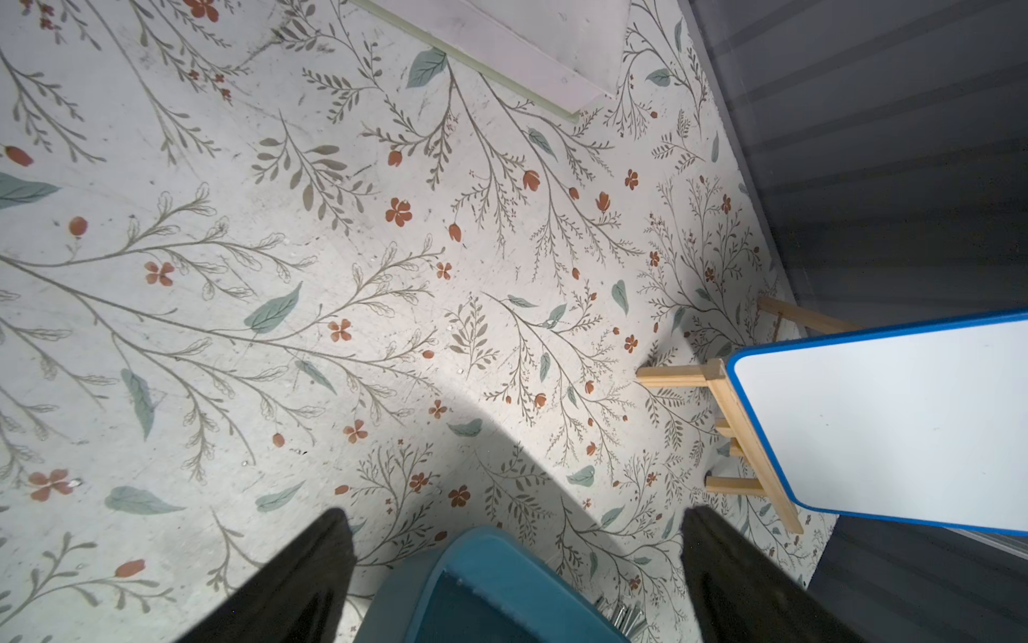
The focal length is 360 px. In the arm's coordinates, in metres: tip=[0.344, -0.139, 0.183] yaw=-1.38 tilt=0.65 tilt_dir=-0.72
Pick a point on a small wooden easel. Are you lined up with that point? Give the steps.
Small wooden easel: at (708, 376)
Going straight down, the gripper lands at: (383, 382)
Offset right in the image ≈ 0.231 m
Offset up in the image ≈ -0.009 m
Image right, in the arm's axes = (cos(yaw), sin(yaw)) = (cos(-1.38), sin(-1.38)) = (0.190, -0.982)
Image up, in the arm's axes = (-sin(yaw), cos(yaw)) = (0.982, 0.190)
Move = offset right × image right + offset up × image up = 0.231 × (0.190, -0.982) + (-0.009) × (0.982, 0.190) = (0.035, -0.229) m
New position = tip + move = (0.344, -0.139) + (0.035, -0.229) = (0.379, -0.368) m
Length of the move = √(0.035² + (-0.229)²) = 0.232 m
Lined up (within 0.02 m)? 0.232 ≥ 0.02, so no
